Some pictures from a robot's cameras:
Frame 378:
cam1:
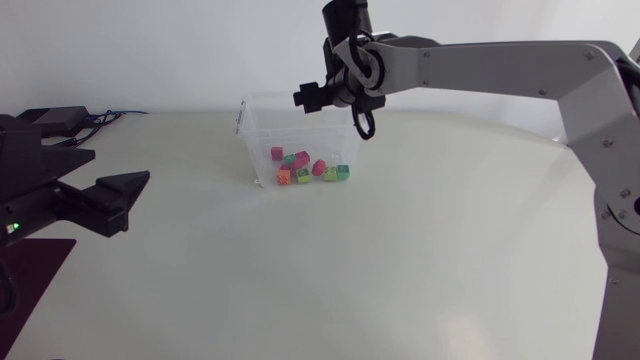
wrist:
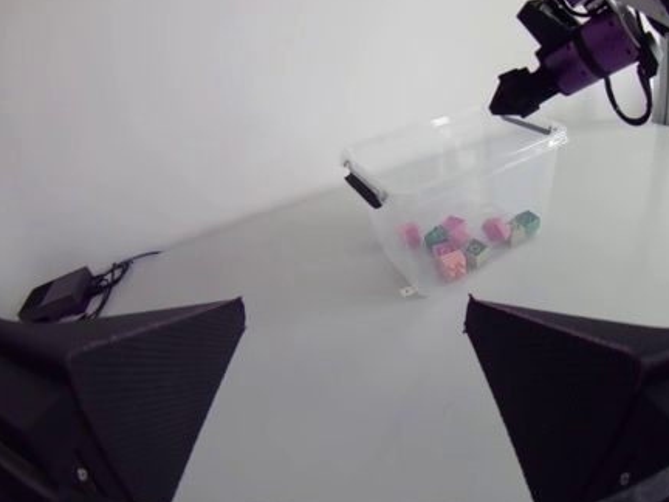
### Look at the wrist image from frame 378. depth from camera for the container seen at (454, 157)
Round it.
~54 cm

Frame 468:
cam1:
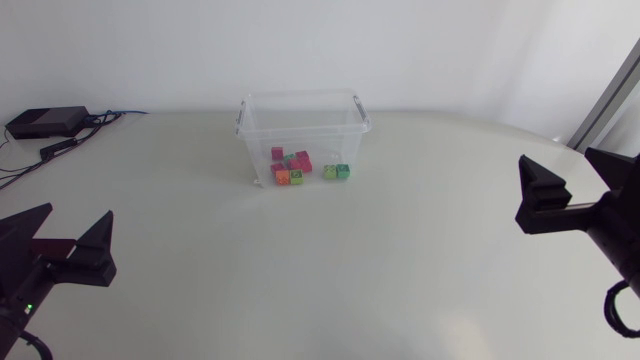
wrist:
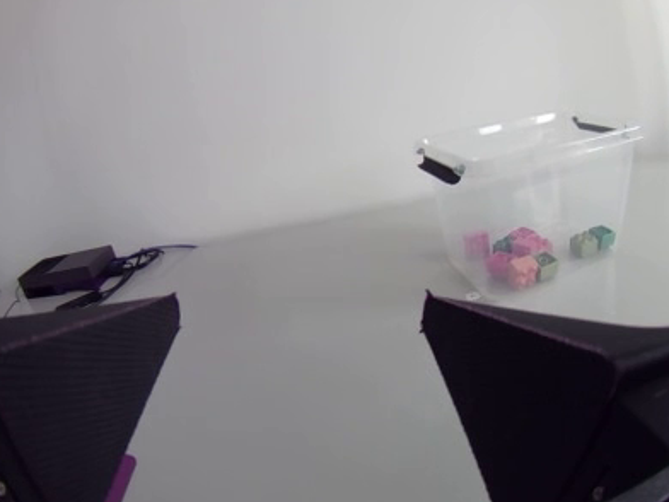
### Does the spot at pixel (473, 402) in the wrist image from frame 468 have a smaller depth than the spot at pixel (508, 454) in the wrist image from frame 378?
Yep

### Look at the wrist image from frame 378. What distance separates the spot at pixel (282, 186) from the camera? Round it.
~77 cm

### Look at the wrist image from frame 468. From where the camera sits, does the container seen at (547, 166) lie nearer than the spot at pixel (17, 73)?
Yep

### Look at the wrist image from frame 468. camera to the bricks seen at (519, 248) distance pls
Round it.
~41 cm

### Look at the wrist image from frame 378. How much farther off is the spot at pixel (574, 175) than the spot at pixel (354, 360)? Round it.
~17 cm

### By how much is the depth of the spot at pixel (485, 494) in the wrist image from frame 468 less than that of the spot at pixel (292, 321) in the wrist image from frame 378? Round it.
27 cm

